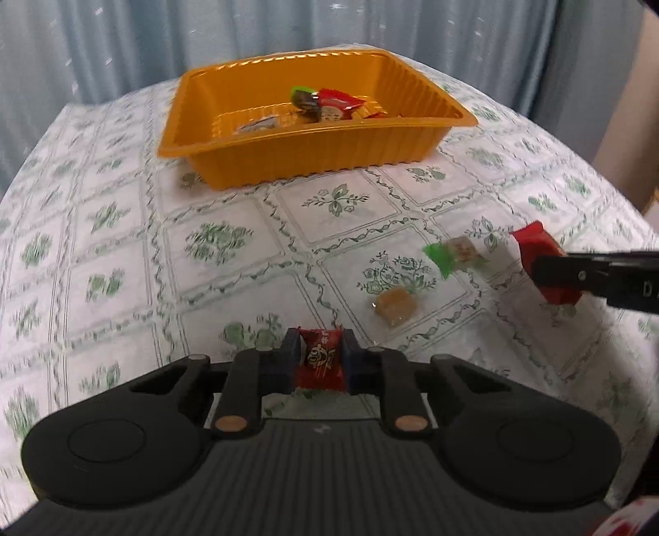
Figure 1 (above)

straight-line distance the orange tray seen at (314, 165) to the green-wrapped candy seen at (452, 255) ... 137 millimetres
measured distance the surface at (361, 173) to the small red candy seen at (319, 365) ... 195 millimetres
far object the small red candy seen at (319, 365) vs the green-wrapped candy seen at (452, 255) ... the green-wrapped candy
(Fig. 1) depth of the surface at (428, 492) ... 39 millimetres
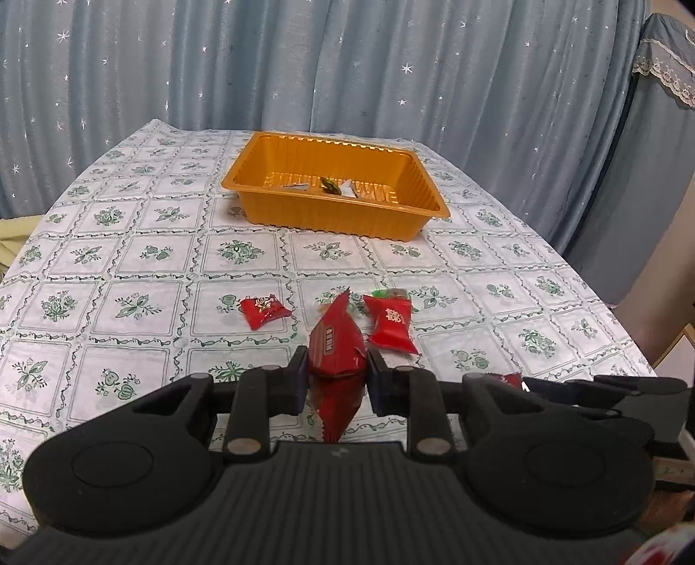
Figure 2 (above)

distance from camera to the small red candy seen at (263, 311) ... 273 millimetres
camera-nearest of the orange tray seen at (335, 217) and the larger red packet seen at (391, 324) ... the larger red packet
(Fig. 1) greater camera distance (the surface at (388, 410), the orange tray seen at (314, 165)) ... the orange tray seen at (314, 165)
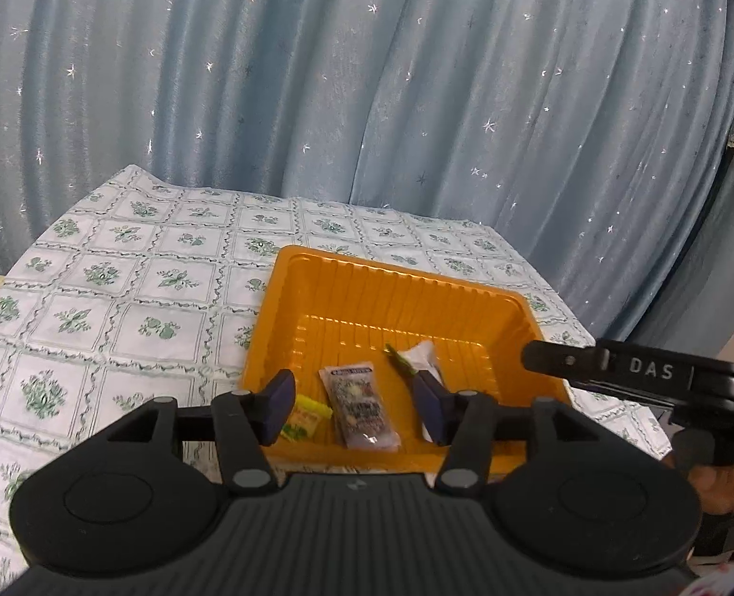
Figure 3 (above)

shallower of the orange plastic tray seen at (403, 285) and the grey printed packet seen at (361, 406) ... the grey printed packet
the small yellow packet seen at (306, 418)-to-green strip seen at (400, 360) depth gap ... 73 millimetres
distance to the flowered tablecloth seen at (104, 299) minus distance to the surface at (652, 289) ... -719 millimetres
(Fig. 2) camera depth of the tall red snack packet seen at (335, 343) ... 136 millimetres
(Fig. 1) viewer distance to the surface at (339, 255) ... 215 millimetres
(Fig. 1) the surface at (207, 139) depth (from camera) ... 296 millimetres
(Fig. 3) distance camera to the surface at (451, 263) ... 550 millimetres
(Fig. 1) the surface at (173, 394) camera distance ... 68 millimetres
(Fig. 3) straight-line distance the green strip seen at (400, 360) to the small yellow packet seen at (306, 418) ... 113 millimetres
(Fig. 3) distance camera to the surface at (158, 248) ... 388 millimetres
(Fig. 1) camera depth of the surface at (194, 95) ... 289 millimetres
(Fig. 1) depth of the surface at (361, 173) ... 276 millimetres
